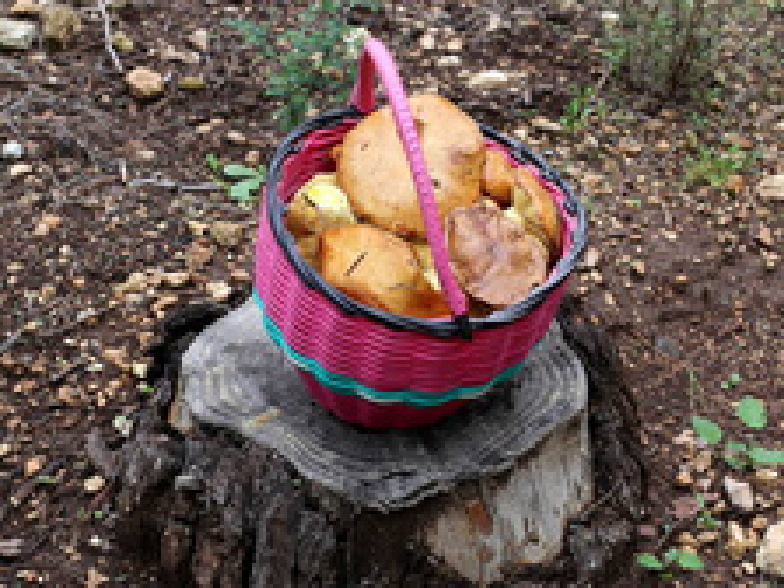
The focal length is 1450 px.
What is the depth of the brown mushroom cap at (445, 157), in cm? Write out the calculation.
Opposite edges: (334, 162), (484, 162)
True span ≈ 23.9 cm
Span in pixels = 484 − 334 = 150 px
Distance = focal length × true span ÷ span in pixels = 1450 × 23.9 ÷ 150 = 231.0 cm
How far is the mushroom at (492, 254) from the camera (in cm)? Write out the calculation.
Opposite edges: (476, 202), (518, 303)
True span ≈ 16.7 cm
Span in pixels = √((518 − 476)² + (303 − 202)²) = 109 px
Distance = focal length × true span ÷ span in pixels = 1450 × 16.7 ÷ 109 = 222.2 cm
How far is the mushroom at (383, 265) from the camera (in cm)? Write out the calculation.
Opposite edges: (316, 259), (451, 311)
True span ≈ 22.0 cm
Span in pixels = √((451 − 316)² + (311 − 259)²) = 145 px
Distance = focal length × true span ÷ span in pixels = 1450 × 22.0 ÷ 145 = 220.0 cm
